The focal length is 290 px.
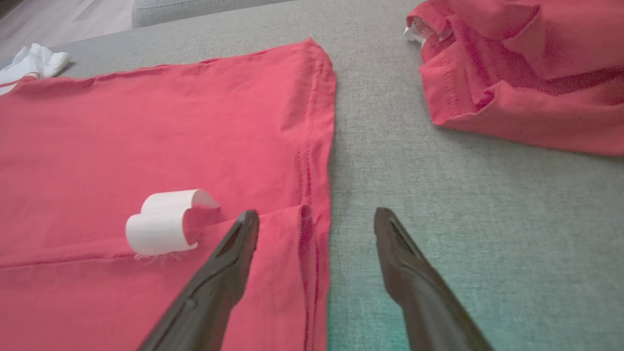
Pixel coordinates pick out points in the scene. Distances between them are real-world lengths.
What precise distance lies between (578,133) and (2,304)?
30.8 cm

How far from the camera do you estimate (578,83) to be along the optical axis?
5.47 inches

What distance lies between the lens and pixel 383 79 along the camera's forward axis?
19.6 cm

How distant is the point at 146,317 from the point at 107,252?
42 millimetres

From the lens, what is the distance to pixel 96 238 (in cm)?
15.2

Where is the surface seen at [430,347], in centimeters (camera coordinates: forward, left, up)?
(5.9, -2.6, -3.7)

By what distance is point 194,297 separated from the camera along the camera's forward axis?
0.223ft

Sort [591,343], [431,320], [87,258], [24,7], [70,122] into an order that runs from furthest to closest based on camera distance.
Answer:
[24,7] > [70,122] > [87,258] > [591,343] > [431,320]

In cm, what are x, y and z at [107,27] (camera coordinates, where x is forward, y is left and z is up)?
(130.7, 92.1, 67.0)

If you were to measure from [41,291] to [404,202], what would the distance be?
7.52 inches

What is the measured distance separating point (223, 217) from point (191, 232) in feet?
0.067

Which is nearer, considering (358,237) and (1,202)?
(358,237)

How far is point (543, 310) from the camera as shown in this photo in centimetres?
10.9

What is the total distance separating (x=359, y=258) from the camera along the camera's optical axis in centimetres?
12.9

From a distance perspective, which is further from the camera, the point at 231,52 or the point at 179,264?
the point at 231,52

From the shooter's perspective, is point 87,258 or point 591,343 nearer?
point 591,343

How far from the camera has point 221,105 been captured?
0.649 feet

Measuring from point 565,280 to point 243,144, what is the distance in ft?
0.559

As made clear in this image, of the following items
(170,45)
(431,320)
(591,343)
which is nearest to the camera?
(431,320)

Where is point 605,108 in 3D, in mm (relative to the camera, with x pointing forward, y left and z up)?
(131, -138, 32)

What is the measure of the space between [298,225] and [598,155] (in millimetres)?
159

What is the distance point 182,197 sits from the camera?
0.424ft

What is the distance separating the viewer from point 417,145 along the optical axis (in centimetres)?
16.0
